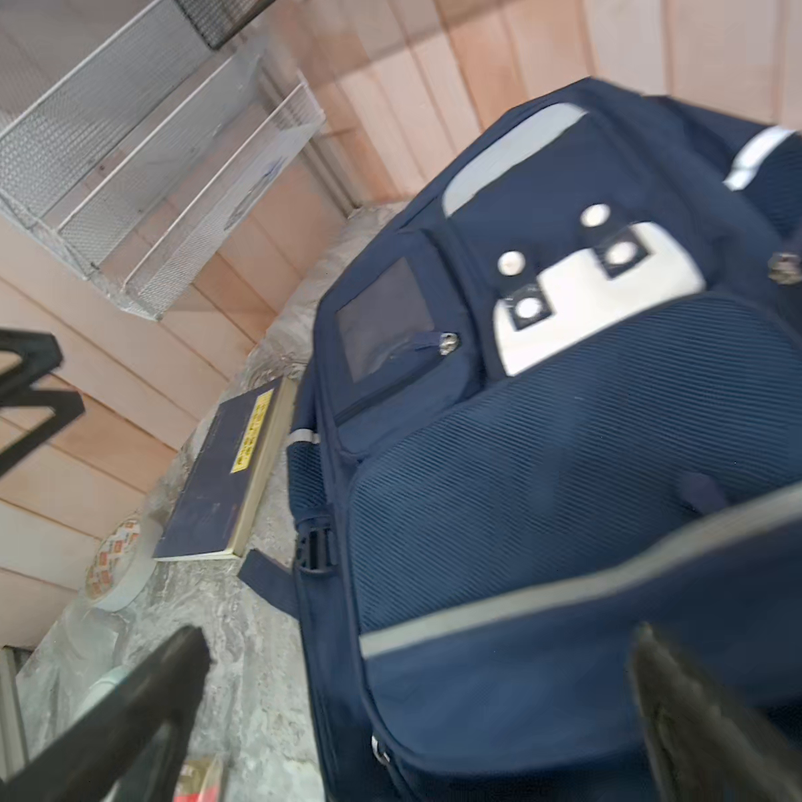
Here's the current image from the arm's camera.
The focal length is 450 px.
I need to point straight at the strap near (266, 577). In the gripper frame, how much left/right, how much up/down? Go 122 millimetres left and 210 millimetres down.
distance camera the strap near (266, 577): That's 375 millimetres.
